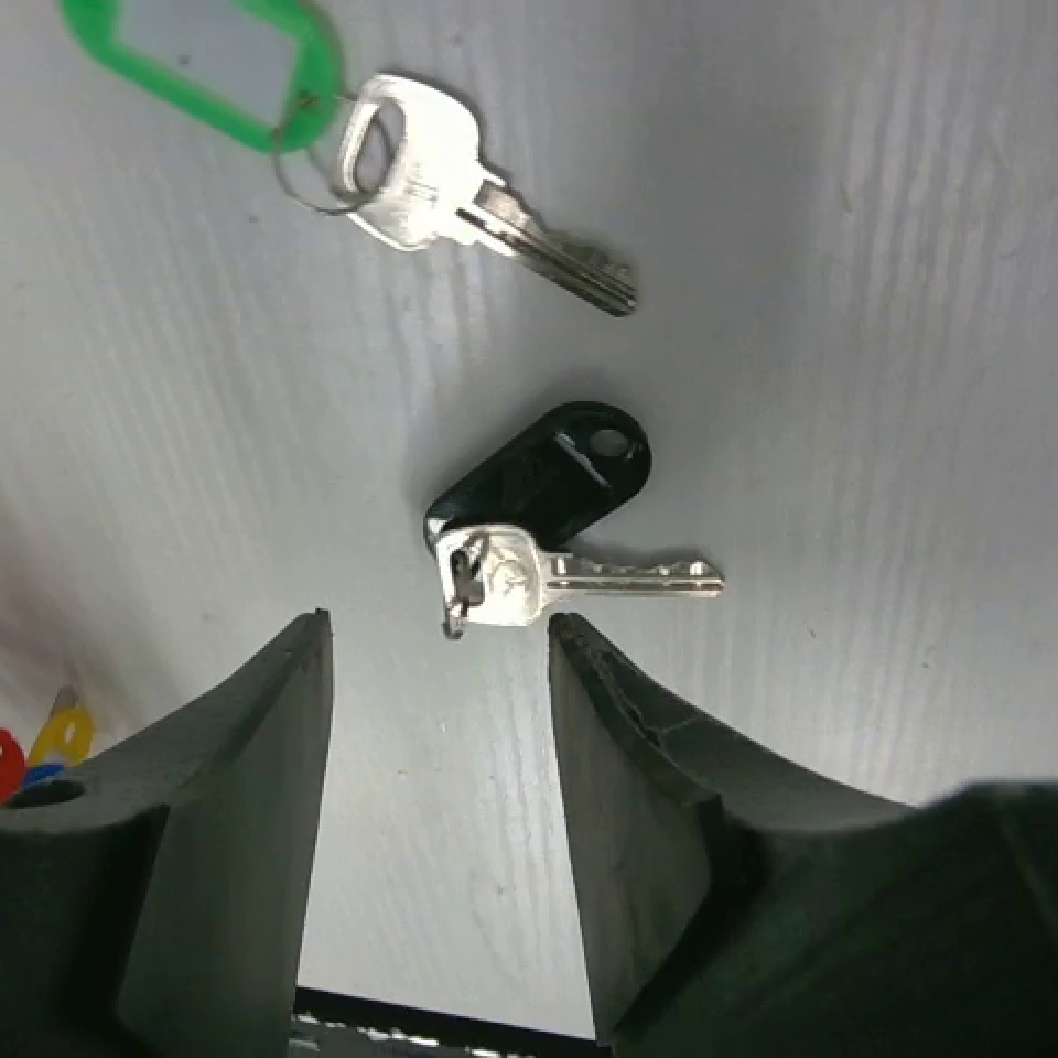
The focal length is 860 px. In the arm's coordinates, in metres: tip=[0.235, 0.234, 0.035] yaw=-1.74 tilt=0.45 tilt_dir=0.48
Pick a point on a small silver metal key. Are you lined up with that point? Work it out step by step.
Small silver metal key: pixel (503, 583)
Where the gripper would land: (474, 562)
Error right in the image ~ 0.006 m
Error up in the image ~ -0.004 m
Image right, in the arm's axes = (cos(yaw), sin(yaw)) = (cos(-1.74), sin(-1.74)) = (-0.168, -0.986)
Image up, in the arm's axes = (-sin(yaw), cos(yaw)) = (0.986, -0.168)
Move = error right * image right + error up * image up = 0.006 * (-0.168, -0.986) + (-0.004) * (0.986, -0.168) = (-0.005, -0.005) m
Goal = tip + move = (0.235, 0.234) + (-0.005, -0.005) = (0.230, 0.229) m
Length of the move = sqrt((-0.005)**2 + (-0.005)**2) = 0.007 m
Lined up (within 0.02 m)? 0.007 < 0.02, so yes
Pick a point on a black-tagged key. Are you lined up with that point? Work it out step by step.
Black-tagged key: pixel (576, 463)
Where the gripper would land: (474, 562)
Error right in the image ~ 0.018 m
Error up in the image ~ 0.024 m
Image right, in the arm's axes = (cos(yaw), sin(yaw)) = (cos(-1.74), sin(-1.74)) = (-0.168, -0.986)
Image up, in the arm's axes = (-sin(yaw), cos(yaw)) = (0.986, -0.168)
Move = error right * image right + error up * image up = 0.018 * (-0.168, -0.986) + 0.024 * (0.986, -0.168) = (0.021, -0.022) m
Goal = tip + move = (0.235, 0.234) + (0.021, -0.022) = (0.256, 0.212) m
Length of the move = sqrt(0.021**2 + (-0.022)**2) = 0.030 m
Lined up (within 0.02 m)? 0.030 >= 0.02, so no
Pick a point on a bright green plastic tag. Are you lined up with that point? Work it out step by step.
Bright green plastic tag: pixel (247, 67)
Where the gripper would land: (474, 562)
Error right in the image ~ -0.037 m
Error up in the image ~ 0.085 m
Image right, in the arm's axes = (cos(yaw), sin(yaw)) = (cos(-1.74), sin(-1.74)) = (-0.168, -0.986)
Image up, in the arm's axes = (-sin(yaw), cos(yaw)) = (0.986, -0.168)
Move = error right * image right + error up * image up = -0.037 * (-0.168, -0.986) + 0.085 * (0.986, -0.168) = (0.090, 0.022) m
Goal = tip + move = (0.235, 0.234) + (0.090, 0.022) = (0.325, 0.256) m
Length of the move = sqrt(0.090**2 + 0.022**2) = 0.093 m
Lined up (within 0.02 m)? 0.093 >= 0.02, so no
